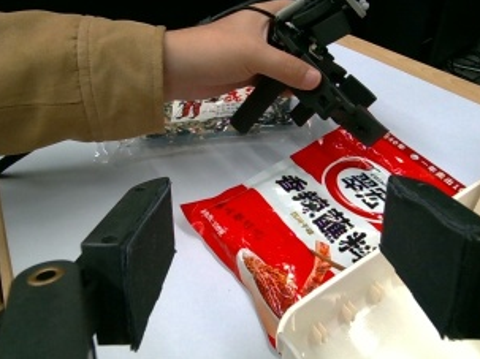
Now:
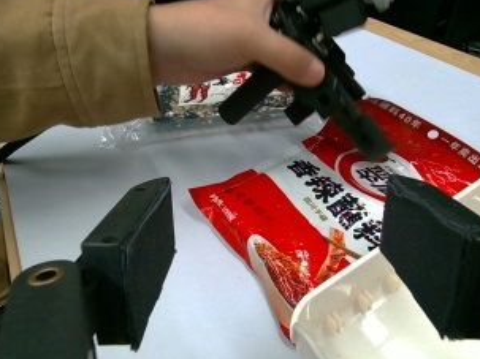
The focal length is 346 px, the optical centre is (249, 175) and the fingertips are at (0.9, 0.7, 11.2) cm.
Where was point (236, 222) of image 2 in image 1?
[226, 236]
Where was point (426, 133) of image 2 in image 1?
[409, 155]
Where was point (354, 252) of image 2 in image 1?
[339, 264]
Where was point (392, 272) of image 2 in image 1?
[375, 282]
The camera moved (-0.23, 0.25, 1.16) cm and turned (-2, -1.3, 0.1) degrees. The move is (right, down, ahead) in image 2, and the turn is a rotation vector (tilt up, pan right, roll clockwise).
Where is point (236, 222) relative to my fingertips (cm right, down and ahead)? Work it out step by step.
Match in image 1: (226, 236)
Lens distortion: small
With the camera's turn undone = (226, 236) rotated by (2, 1.3, -0.1) degrees = (234, 224)
Disparity in x = 234 - 236 = -2 px, too small to triangulate
Depth by eye ≈ 26.5 cm
Right of the camera = (x - centre x) × depth / focal length = (236 - 249) × 26.5 / 346 = -1.0 cm
Down from the camera = (y - centre y) × depth / focal length = (222 - 175) × 26.5 / 346 = 3.6 cm
Offset = (right, down, depth) - fingertips = (-1.0, 3.6, 26.5) - (0.9, 0.7, 11.2) = (-1.9, 2.9, 15.3) cm
Would closing now pinch that exact spot? no
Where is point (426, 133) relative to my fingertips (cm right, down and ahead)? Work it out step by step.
Match in image 1: (409, 155)
Lens distortion: small
With the camera's turn undone = (409, 155) rotated by (2, 1.3, -0.1) degrees = (419, 142)
Disparity in y = 142 - 133 = 9 px, too small to triangulate
Depth by eye ≈ 31.3 cm
Right of the camera = (x - centre x) × depth / focal length = (426 - 249) × 31.3 / 346 = 16.0 cm
Down from the camera = (y - centre y) × depth / focal length = (133 - 175) × 31.3 / 346 = -3.8 cm
Offset = (right, down, depth) - fingertips = (16.0, -3.8, 31.3) - (0.9, 0.7, 11.2) = (15.1, -4.5, 20.1) cm
Would closing now pinch that exact spot? no
